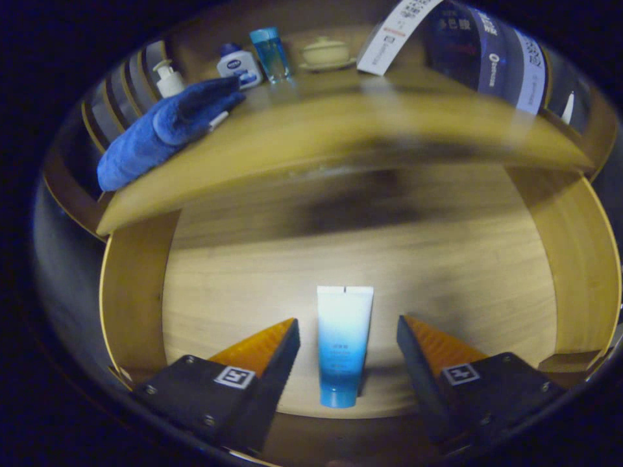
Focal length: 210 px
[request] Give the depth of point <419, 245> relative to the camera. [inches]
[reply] 8.2
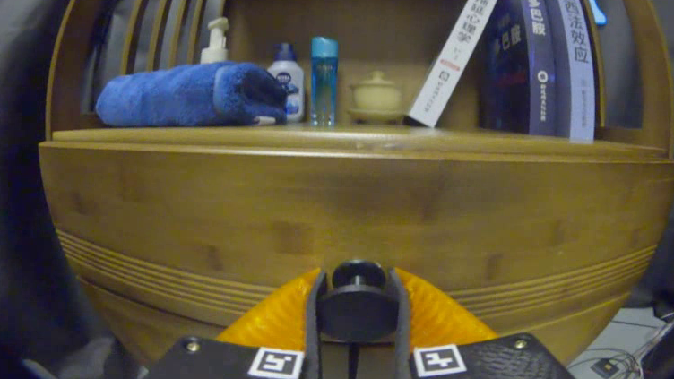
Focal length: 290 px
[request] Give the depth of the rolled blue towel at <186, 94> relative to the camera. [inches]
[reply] 7.7
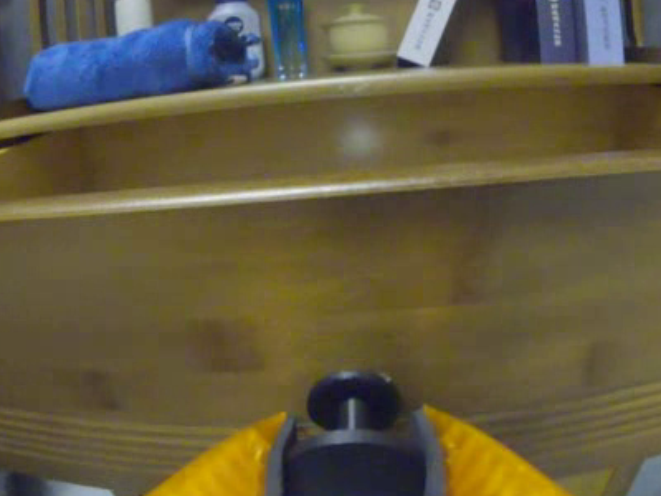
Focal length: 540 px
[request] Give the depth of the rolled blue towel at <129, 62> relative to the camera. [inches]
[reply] 14.4
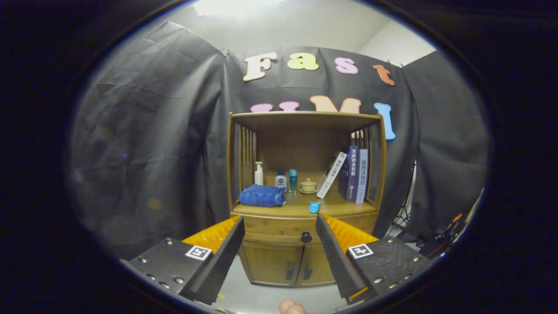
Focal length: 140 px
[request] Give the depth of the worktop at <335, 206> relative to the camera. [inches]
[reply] 20.1
